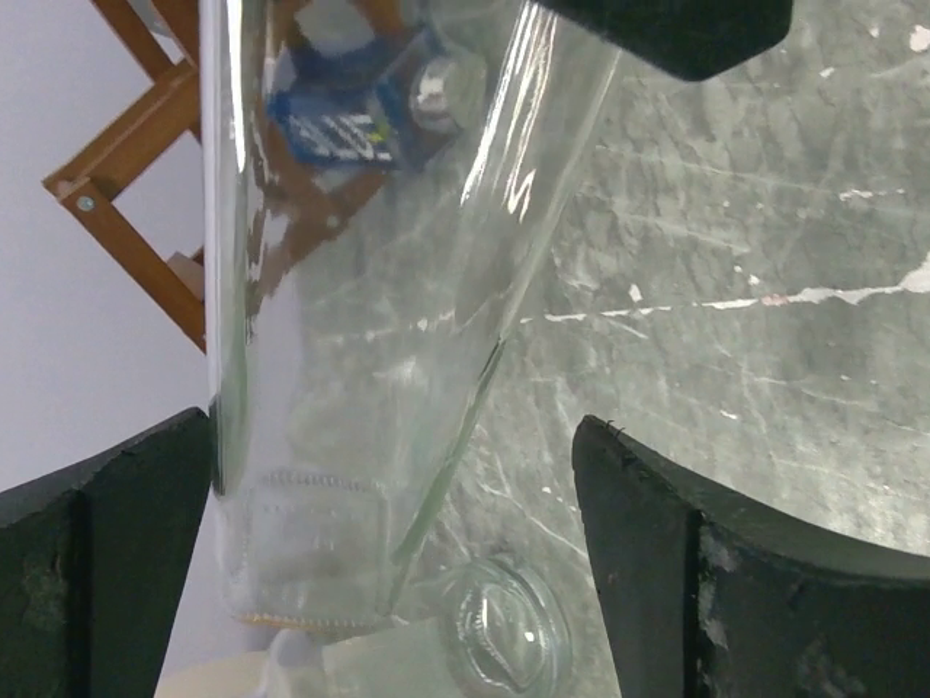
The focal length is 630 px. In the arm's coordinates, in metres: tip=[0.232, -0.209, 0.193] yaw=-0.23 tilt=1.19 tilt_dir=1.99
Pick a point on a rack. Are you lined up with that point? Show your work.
Rack: at (132, 233)
Spot straight below the gripper: (788, 386)
Gap right in the picture ≈ -0.270 m
Gap up in the picture ≈ 0.072 m
Picture right, in the arm's axes = (cos(yaw), sin(yaw)) = (cos(-0.23), sin(-0.23)) = (0.974, -0.228)
Picture up, in the arm's axes = (-sin(yaw), cos(yaw)) = (0.228, 0.974)
Move = gap right × picture right + gap up × picture up = -0.270 × (0.974, -0.228) + 0.072 × (0.228, 0.974) = (-0.247, 0.132) m
Goal = tip + move = (0.232, -0.209) + (-0.247, 0.132) = (-0.015, -0.077) m
Length of the move = √((-0.247)² + 0.132²) = 0.280 m
Lined up (within 0.02 m)? 0.280 ≥ 0.02, so no
